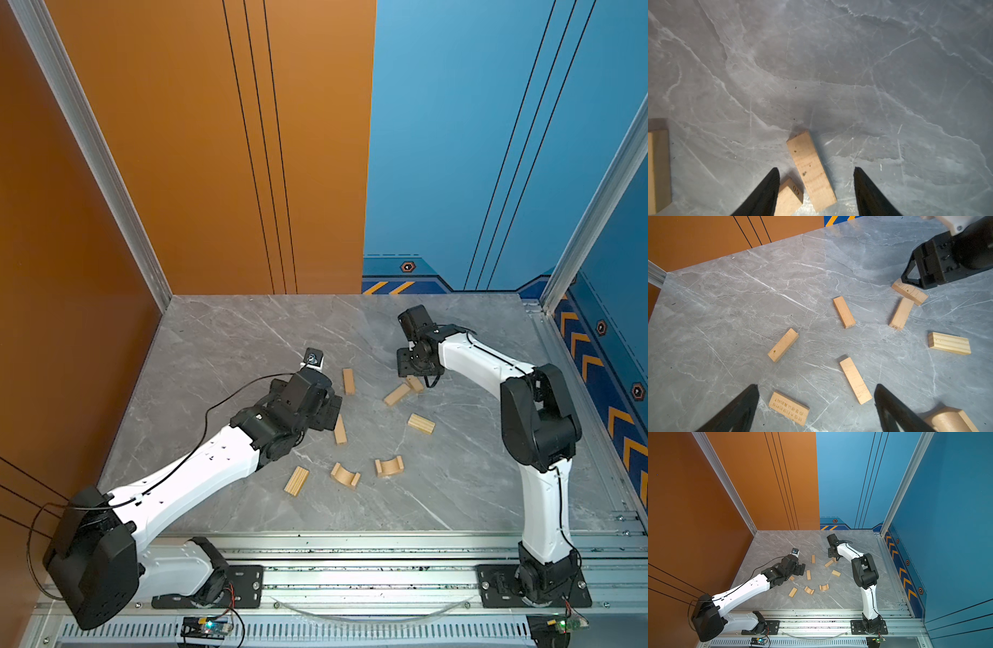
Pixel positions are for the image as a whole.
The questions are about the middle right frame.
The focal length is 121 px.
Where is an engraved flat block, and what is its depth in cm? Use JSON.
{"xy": [788, 408], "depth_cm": 22.2}
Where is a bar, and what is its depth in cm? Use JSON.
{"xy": [855, 380], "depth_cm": 22.8}
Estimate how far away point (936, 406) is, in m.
0.211
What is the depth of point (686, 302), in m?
0.377
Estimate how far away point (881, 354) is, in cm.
25.4
